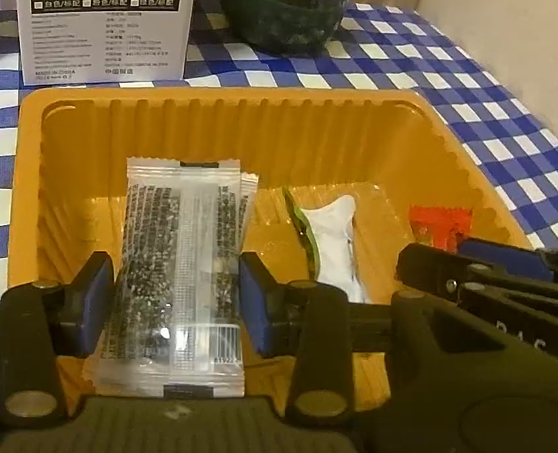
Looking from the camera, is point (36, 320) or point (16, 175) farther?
point (16, 175)

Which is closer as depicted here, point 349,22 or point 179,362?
point 179,362

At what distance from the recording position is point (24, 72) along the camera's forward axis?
1.091 feet

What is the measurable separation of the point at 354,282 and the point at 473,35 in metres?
0.48

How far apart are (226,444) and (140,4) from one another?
0.34 meters

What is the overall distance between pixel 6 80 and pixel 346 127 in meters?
0.27

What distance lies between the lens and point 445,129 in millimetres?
327

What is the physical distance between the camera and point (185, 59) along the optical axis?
38.0cm

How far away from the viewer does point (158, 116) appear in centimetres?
27.5

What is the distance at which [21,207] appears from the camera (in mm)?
197

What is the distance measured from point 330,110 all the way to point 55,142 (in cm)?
17.5

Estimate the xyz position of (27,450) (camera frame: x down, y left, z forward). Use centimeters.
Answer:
(2.9, 2.9, 5.1)

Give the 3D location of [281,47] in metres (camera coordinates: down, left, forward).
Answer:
(-0.168, -0.006, 0.448)

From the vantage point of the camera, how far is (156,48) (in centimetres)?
36.1

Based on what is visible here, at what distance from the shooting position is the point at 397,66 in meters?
0.51

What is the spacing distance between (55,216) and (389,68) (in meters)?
0.39

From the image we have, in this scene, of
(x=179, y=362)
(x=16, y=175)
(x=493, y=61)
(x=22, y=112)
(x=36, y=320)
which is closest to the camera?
(x=36, y=320)

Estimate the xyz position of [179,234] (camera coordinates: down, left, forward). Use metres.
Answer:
(0.003, 0.032, 0.156)

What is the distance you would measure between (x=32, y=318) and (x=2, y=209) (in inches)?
8.54

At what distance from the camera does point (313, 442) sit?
6.0cm

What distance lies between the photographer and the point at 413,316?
9.4 cm

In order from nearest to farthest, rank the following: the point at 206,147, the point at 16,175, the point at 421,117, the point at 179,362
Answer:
the point at 179,362, the point at 16,175, the point at 206,147, the point at 421,117

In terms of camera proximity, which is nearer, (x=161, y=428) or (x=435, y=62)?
(x=161, y=428)
